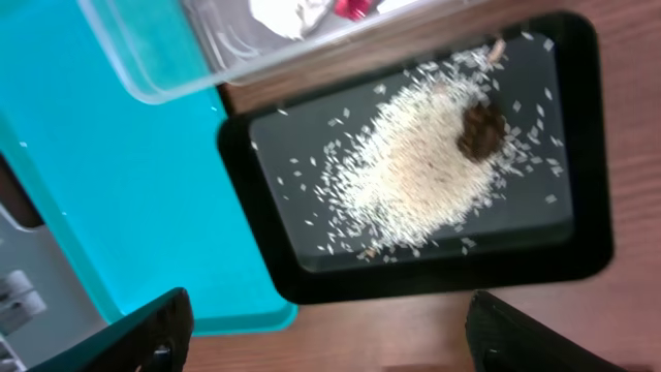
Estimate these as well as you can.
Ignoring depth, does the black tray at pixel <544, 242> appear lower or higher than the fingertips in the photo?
In the photo, the black tray at pixel <544, 242> appears higher than the fingertips.
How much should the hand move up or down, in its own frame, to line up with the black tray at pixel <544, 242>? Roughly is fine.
The gripper should go 9 centimetres down.
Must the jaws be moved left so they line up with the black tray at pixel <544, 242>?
no
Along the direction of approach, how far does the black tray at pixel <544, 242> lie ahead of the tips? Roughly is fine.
I'd say 16 centimetres.
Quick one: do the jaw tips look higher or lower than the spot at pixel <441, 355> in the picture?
In the picture, the jaw tips appear higher than the spot at pixel <441, 355>.
